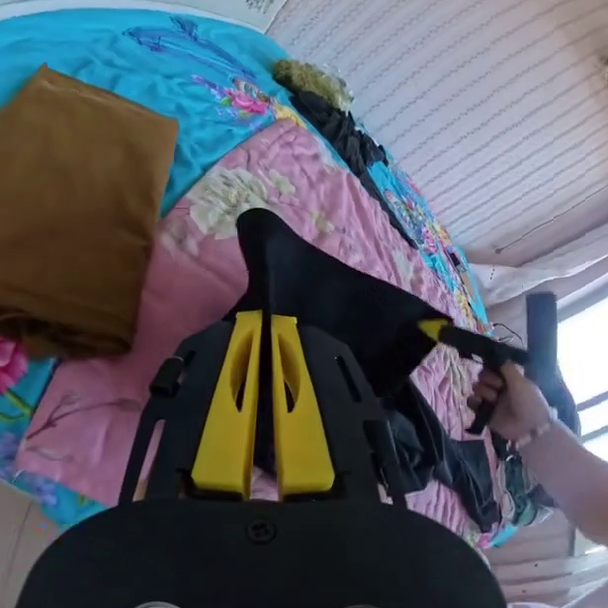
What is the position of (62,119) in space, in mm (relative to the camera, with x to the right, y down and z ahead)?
(-257, -209, 188)

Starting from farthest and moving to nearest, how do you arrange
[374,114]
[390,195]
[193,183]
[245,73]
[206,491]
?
[374,114] > [390,195] > [245,73] > [193,183] > [206,491]

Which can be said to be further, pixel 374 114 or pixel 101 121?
pixel 374 114

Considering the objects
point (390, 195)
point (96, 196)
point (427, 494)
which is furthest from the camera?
point (390, 195)

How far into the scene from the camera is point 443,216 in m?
2.192

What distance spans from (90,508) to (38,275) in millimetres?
202

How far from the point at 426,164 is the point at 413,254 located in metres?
1.450

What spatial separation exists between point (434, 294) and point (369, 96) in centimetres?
158.0

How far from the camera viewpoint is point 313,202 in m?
0.561

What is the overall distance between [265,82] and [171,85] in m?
0.557

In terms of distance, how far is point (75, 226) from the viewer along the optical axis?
0.178m

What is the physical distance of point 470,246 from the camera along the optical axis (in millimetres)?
2342

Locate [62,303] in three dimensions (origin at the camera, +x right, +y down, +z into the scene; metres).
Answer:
(-0.170, -0.002, 0.150)

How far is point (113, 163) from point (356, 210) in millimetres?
591

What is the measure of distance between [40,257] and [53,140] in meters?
0.146

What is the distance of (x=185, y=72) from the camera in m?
0.465

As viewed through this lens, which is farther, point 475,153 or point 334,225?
point 475,153

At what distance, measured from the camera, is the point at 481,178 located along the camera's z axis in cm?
187.5

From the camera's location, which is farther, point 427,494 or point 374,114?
point 374,114

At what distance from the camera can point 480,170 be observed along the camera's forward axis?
1833 millimetres

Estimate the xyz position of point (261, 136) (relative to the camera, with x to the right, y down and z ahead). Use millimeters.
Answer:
(-88, -380, 561)

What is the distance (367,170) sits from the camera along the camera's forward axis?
3.367ft

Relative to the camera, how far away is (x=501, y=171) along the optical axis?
178.2 cm
